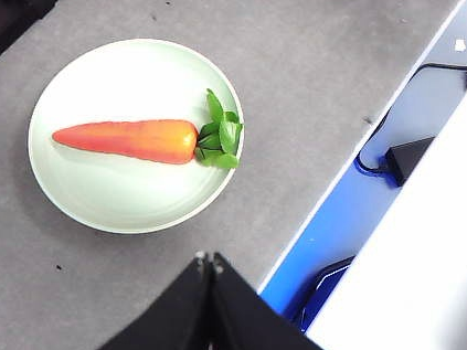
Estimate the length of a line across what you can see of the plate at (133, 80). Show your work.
Actual size ≈ 19.4 cm
Edges: (117, 231), (151, 40)
Apparent size = √((151 − 117)² + (231 − 40)²) = 194 px
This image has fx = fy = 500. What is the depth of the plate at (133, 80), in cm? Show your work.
Depth = focal length × actual size / apparent size = 500 × 19.4 / 194 = 50.0 cm
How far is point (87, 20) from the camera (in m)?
0.548
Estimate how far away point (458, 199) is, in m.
0.456
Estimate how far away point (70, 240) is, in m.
0.457
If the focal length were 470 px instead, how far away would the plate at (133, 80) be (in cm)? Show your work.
Depth = focal length × actual size / apparent size = 470 × 19.4 / 194 = 47.0 cm
